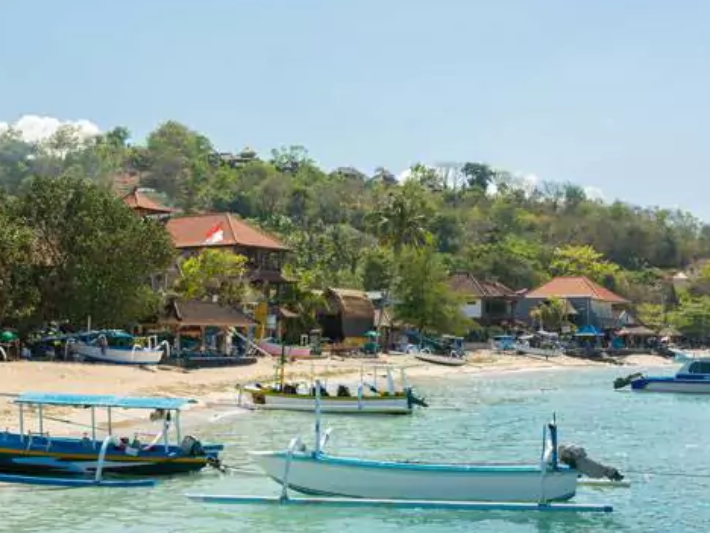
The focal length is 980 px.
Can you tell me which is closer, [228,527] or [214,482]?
[228,527]

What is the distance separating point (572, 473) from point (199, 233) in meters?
59.0

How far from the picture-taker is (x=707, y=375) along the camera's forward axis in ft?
207

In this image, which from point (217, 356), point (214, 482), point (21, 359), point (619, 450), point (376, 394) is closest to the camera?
point (214, 482)

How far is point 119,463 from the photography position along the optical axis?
23.4m

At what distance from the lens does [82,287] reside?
5367 centimetres

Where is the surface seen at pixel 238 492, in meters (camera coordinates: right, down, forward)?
(-2.70, 5.26, 22.63)

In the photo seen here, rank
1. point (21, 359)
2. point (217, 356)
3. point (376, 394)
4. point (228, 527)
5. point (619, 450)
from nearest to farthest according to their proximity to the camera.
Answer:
point (228, 527)
point (619, 450)
point (376, 394)
point (21, 359)
point (217, 356)

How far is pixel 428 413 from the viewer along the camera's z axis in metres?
44.4

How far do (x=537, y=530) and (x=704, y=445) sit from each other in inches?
735

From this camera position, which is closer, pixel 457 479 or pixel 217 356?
pixel 457 479

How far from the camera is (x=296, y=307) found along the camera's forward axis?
76.8 m

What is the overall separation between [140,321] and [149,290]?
4.49 m

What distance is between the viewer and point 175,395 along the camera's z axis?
4414 centimetres

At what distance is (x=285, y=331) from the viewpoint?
76.8 meters

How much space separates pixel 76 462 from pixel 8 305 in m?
30.4

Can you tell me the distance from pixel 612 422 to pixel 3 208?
3518cm

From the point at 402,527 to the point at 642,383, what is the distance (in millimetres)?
47121

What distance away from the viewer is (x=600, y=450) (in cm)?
3406

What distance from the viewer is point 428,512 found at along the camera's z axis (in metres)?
21.3

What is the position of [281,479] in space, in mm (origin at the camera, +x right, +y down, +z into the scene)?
(-1625, 4688, 21542)

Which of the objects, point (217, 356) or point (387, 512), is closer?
point (387, 512)

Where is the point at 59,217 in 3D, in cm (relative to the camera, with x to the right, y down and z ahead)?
(-1665, -275, 5461)
